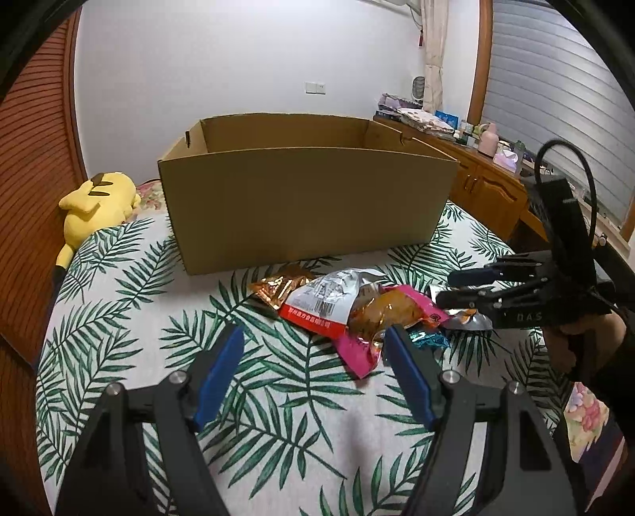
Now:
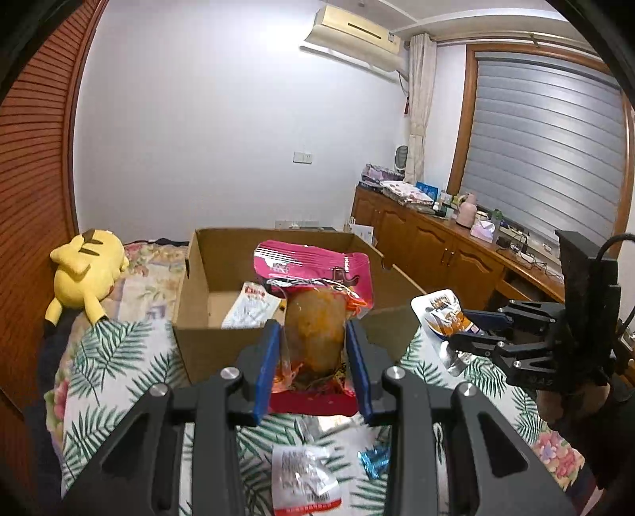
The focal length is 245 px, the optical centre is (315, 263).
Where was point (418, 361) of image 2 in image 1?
[450, 248]
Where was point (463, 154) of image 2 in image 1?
[482, 85]
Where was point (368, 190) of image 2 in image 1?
[386, 118]
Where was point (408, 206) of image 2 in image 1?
[428, 132]
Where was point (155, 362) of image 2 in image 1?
[150, 250]
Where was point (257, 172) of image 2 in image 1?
[269, 105]
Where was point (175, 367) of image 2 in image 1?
[170, 250]
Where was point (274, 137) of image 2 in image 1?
[284, 70]
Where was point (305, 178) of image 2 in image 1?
[320, 108]
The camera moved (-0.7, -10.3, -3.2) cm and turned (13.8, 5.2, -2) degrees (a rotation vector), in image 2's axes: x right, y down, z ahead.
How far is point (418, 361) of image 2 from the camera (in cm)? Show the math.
Match in image 1: (450, 248)
Lens distortion: too large to triangulate
Estimated depth ~ 36.0 cm
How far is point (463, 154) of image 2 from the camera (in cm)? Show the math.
Match in image 1: (482, 85)
Lens distortion: too large to triangulate
Estimated depth ~ 161.6 cm
